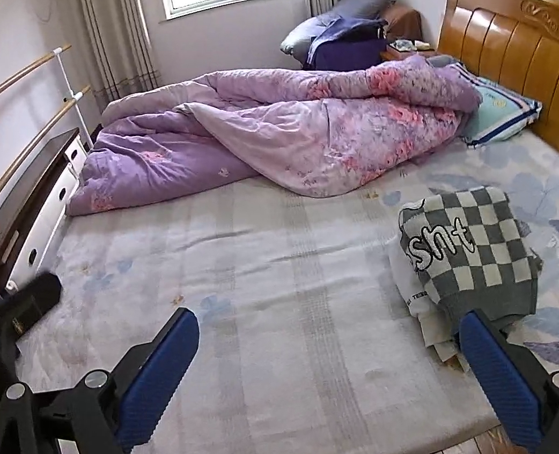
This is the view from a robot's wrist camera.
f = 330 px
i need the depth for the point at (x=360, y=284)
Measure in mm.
737

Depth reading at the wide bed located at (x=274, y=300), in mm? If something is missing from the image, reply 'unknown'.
750

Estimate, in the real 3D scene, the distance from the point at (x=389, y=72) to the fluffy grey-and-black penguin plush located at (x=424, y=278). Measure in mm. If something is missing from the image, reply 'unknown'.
unknown

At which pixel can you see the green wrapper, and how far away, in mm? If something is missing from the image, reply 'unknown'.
unknown

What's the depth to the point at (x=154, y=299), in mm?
805

